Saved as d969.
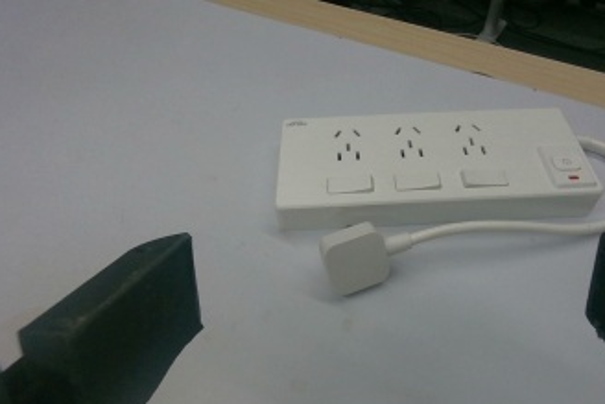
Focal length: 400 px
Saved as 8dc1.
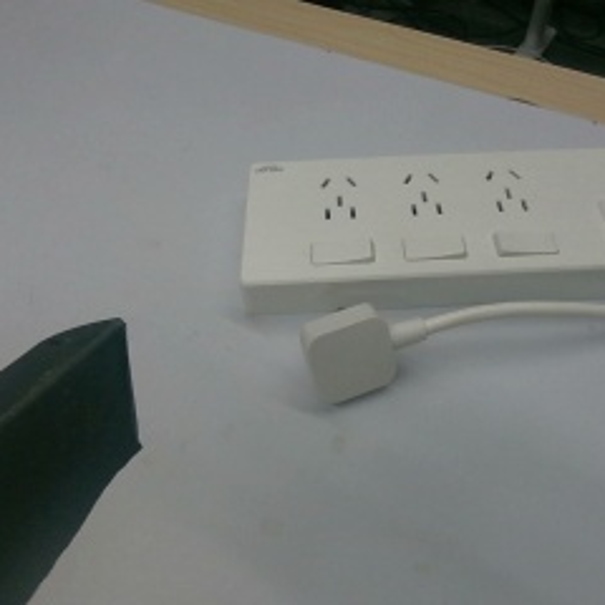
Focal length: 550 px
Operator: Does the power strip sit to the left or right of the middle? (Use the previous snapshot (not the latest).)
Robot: right
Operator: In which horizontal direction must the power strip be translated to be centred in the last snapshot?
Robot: left
